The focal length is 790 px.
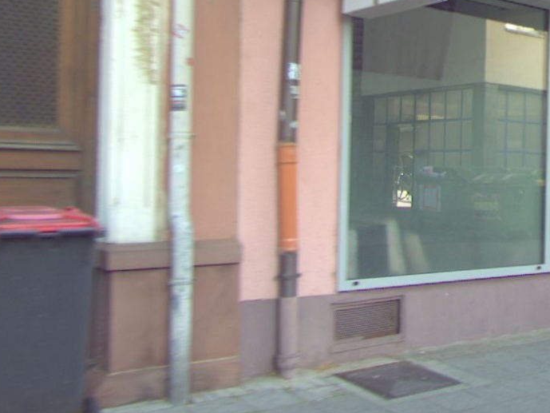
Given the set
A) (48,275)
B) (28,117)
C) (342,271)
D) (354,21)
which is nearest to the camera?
(48,275)

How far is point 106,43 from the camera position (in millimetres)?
4703

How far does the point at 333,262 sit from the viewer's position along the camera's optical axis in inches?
208

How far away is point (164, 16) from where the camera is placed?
4713mm

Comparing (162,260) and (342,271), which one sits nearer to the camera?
(162,260)

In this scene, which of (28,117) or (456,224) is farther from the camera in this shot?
(456,224)

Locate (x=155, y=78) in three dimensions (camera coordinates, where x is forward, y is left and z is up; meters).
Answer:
(4.67, 0.65, 0.69)

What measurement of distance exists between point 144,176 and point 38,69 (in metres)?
0.78

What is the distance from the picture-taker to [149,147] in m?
4.68

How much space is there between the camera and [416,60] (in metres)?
6.08

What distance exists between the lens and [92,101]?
4.75 meters

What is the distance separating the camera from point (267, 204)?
5070 millimetres

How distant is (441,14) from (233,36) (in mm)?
2097

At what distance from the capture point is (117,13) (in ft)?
15.1

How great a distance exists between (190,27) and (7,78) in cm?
97

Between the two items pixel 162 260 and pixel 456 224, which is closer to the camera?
pixel 162 260

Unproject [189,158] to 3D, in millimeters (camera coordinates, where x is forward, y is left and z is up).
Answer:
(4796, 470, 267)

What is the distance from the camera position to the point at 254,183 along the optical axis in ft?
16.4

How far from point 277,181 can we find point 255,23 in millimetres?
947

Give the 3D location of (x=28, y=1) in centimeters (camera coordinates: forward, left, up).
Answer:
(459, 128, 106)

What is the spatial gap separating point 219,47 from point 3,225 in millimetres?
1675

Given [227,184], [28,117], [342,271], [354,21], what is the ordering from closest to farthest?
[28,117] → [227,184] → [342,271] → [354,21]

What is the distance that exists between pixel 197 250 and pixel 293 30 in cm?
139
